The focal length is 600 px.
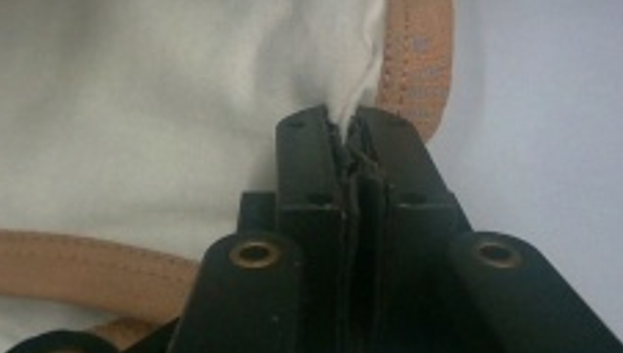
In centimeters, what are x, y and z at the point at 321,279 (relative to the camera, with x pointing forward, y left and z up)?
(8.2, -0.1, -1.4)

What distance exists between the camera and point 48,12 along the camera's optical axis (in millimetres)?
131

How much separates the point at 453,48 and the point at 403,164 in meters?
0.037

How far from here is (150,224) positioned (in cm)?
10.3

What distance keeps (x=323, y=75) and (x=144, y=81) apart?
3.6 centimetres

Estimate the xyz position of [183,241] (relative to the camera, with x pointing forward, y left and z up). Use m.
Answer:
(0.101, 0.022, -0.011)

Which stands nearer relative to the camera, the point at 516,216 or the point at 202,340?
the point at 202,340

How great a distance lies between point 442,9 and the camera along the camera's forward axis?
0.369 feet

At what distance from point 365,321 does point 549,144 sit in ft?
0.187

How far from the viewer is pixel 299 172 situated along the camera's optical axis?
0.088 metres

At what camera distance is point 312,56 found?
111 millimetres

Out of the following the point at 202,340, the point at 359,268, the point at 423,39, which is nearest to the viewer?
the point at 202,340

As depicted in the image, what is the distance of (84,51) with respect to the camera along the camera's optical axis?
0.408 feet

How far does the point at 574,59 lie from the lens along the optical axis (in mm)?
124

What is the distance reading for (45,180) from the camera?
10.9 centimetres

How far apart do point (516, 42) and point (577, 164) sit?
29 mm

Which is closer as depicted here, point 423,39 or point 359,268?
point 359,268

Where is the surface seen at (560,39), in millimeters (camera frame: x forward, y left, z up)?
(126, -52, 29)

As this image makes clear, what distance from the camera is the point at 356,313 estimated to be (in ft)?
0.281

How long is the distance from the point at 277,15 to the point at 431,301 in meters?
0.067

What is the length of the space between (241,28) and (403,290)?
64mm

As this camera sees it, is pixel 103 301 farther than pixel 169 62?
No

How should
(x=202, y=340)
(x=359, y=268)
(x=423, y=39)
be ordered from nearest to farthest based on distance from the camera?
(x=202, y=340) → (x=359, y=268) → (x=423, y=39)
